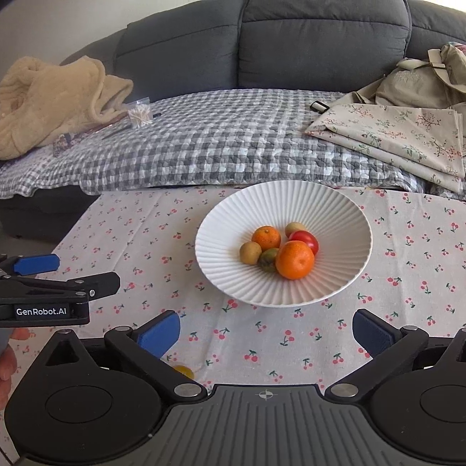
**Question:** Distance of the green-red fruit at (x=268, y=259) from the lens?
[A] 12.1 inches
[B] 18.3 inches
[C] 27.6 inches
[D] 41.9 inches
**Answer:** [A]

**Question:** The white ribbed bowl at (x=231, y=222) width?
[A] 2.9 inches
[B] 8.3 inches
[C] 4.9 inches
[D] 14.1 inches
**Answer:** [B]

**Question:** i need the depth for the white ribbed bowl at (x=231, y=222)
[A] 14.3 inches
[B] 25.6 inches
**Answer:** [A]

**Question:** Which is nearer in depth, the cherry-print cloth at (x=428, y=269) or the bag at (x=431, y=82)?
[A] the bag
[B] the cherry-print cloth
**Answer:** [B]

